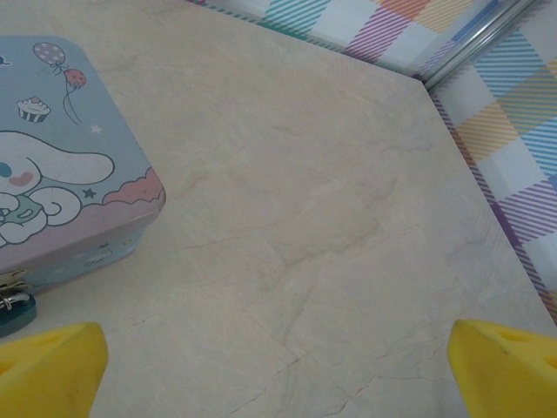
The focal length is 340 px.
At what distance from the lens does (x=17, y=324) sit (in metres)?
0.182

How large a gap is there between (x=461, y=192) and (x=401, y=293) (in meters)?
0.280

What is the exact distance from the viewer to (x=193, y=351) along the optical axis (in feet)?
0.773

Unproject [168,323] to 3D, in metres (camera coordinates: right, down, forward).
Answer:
(-0.073, 0.078, 0.235)

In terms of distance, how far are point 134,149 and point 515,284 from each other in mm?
564

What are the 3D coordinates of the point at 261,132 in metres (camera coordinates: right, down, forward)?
(-0.013, -0.085, 0.374)

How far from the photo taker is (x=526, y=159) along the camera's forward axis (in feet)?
1.996

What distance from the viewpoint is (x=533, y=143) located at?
601 millimetres

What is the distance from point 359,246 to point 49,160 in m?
0.294

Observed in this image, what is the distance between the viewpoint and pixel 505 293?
0.483 meters

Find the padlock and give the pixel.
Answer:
[12,313]

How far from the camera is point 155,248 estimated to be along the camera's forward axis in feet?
0.836

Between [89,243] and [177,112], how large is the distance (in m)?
0.191

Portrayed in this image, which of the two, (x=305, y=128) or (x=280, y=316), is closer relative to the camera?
(x=280, y=316)

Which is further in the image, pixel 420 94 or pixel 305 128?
pixel 420 94

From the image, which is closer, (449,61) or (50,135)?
(50,135)

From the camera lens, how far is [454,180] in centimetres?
56.5

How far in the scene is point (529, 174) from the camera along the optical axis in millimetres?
605
